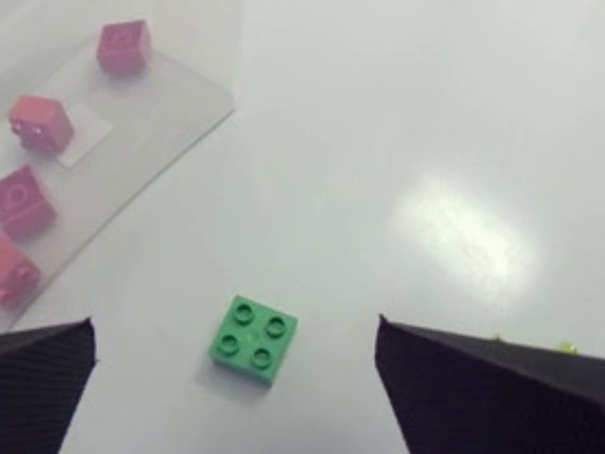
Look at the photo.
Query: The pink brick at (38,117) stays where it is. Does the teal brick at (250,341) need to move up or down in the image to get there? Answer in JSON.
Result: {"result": "up"}
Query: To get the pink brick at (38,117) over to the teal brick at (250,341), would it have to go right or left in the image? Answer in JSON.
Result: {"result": "right"}
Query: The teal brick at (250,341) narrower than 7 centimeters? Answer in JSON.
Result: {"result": true}
